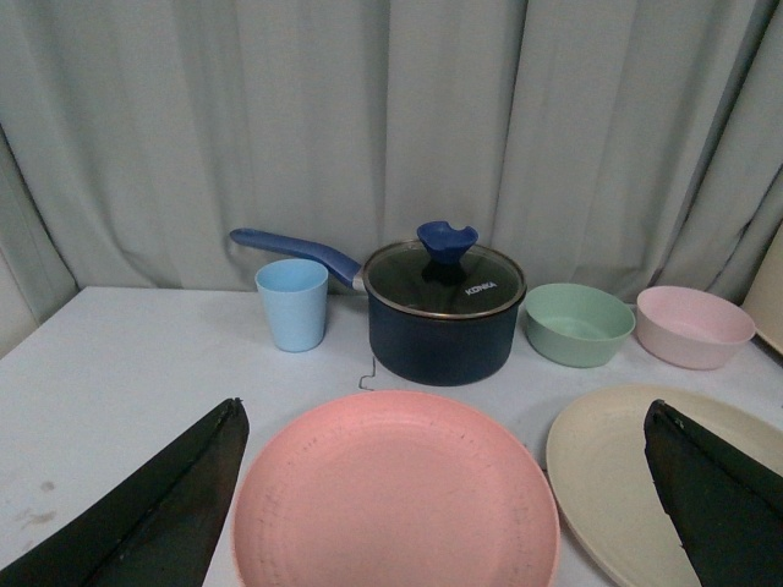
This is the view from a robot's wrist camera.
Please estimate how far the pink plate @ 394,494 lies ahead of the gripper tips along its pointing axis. 0.177 m
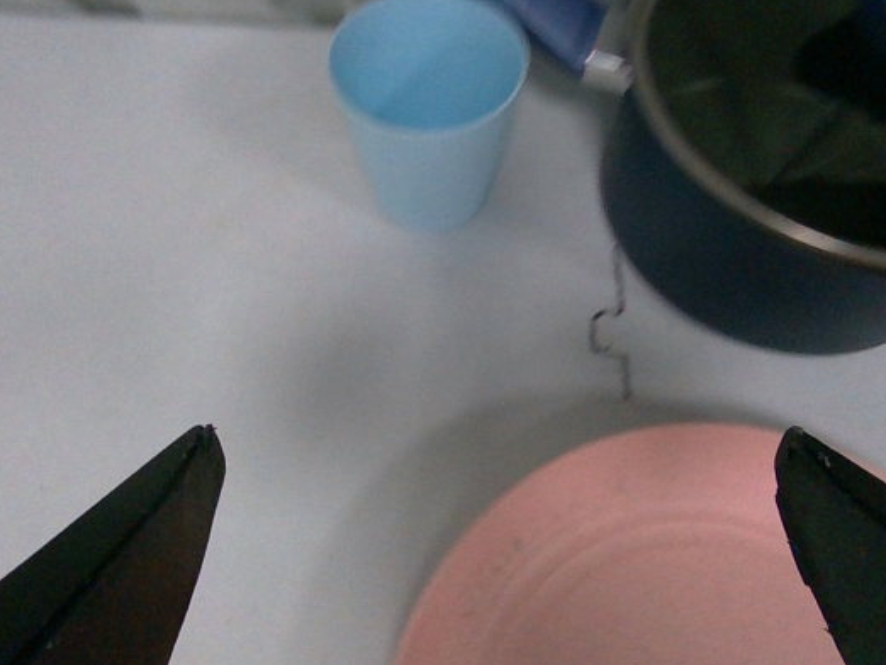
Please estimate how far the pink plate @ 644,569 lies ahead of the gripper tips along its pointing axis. 0.083 m
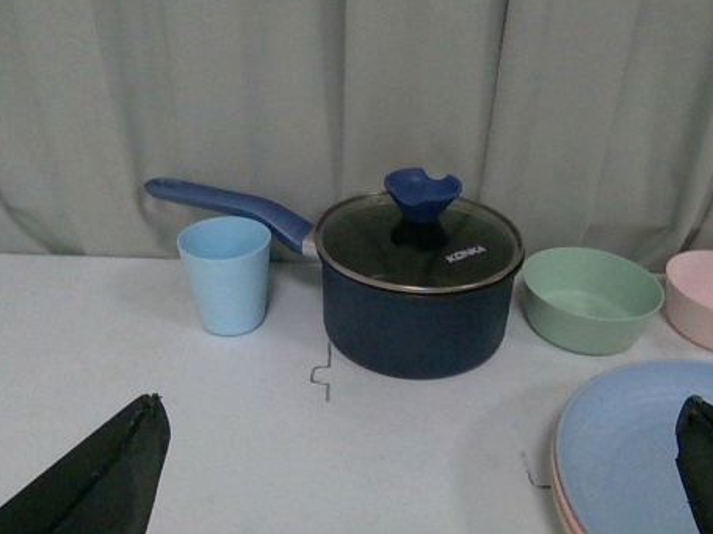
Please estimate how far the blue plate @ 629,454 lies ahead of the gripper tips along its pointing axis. 0.223 m
